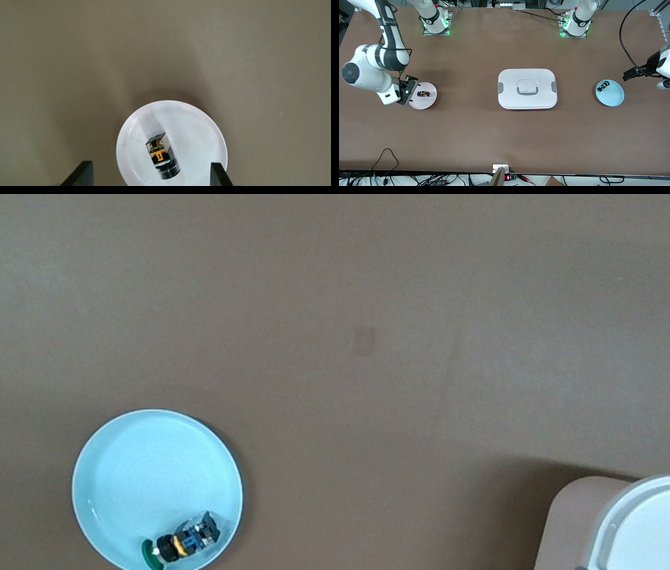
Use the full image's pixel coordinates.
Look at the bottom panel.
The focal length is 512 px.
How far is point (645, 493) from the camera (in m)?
0.394
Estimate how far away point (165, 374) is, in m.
0.547
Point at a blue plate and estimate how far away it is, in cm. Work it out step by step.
Pixel: (145, 466)
Opposite edges: (72, 494), (242, 494)
Apparent span = 242 - 72 = 170 px
Physical span ~ 18.8 cm
Depth = focal length * physical span / apparent span = 512 * 18.8 / 170 = 56.6 cm
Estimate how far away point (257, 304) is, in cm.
53.3
